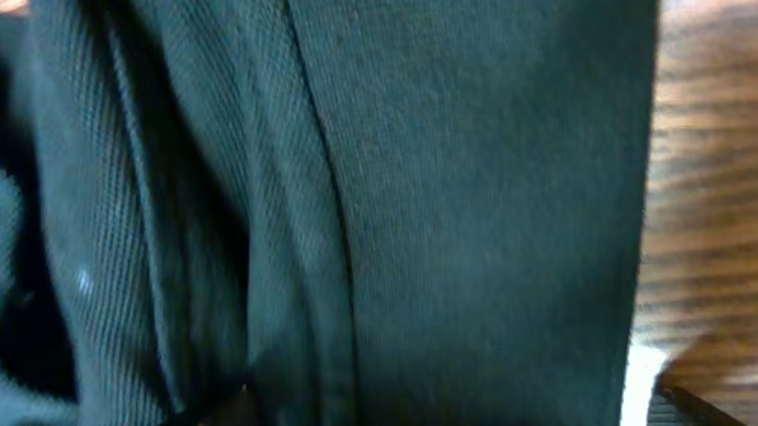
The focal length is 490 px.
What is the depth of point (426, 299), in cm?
8.9
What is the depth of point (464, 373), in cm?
9.3
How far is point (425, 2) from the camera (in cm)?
7.6
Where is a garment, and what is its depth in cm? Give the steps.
Position in the image: (342, 135)
Opposite edges: (44, 233), (637, 233)
Size in the image = 637 − 44 = 593 px
Physical size ≈ 10.0 cm
Distance = focal length × physical size / size in the image = 490 × 10.0 / 593 = 8.3 cm
